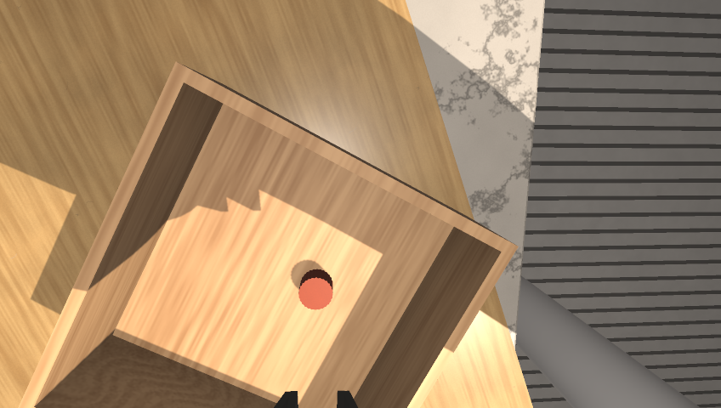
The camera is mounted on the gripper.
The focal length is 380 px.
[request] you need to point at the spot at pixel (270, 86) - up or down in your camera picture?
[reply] Up
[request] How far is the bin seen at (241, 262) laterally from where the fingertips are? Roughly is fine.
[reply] 6 cm left
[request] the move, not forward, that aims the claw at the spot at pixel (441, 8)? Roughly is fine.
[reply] 7 cm right, 14 cm up
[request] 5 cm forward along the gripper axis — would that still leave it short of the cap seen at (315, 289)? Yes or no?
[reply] Yes
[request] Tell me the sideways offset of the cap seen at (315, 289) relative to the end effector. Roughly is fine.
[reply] 1 cm left
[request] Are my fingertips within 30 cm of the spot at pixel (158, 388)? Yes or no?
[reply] Yes
